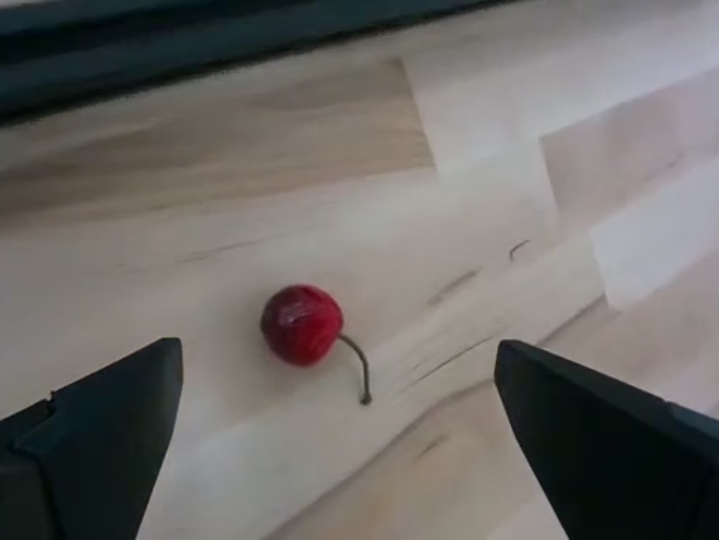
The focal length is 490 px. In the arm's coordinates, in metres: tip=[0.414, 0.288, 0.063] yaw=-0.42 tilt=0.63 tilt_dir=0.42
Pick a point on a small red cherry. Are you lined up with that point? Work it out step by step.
Small red cherry: at (301, 324)
Spot straight below the gripper: (290, 353)
Error right in the image ≈ 0.002 m
Error up in the image ≈ 0.008 m
Image right, in the arm's axes = (cos(yaw), sin(yaw)) = (cos(-0.42), sin(-0.42)) = (0.913, -0.408)
Image up, in the arm's axes = (-sin(yaw), cos(yaw)) = (0.408, 0.913)
Move = error right × image right + error up × image up = 0.002 × (0.913, -0.408) + 0.008 × (0.408, 0.913) = (0.005, 0.006) m
Goal = tip + move = (0.414, 0.288) + (0.005, 0.006) = (0.419, 0.294) m
Distance to move = √(0.005² + 0.006²) = 0.008 m
Lined up (within 0.02 m)? 0.008 < 0.02, so yes
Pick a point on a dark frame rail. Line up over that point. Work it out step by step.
Dark frame rail: at (114, 75)
Spot straight below the gripper: (290, 353)
Error right in the image ≈ -0.049 m
Error up in the image ≈ 0.070 m
Image right, in the arm's axes = (cos(yaw), sin(yaw)) = (cos(-0.42), sin(-0.42)) = (0.913, -0.408)
Image up, in the arm's axes = (-sin(yaw), cos(yaw)) = (0.408, 0.913)
Move = error right × image right + error up × image up = -0.049 × (0.913, -0.408) + 0.070 × (0.408, 0.913) = (-0.016, 0.084) m
Goal = tip + move = (0.414, 0.288) + (-0.016, 0.084) = (0.398, 0.372) m
Distance to move = √((-0.016)² + 0.084²) = 0.086 m
Already lined up (within 0.02 m)? 0.086 ≥ 0.02, so no
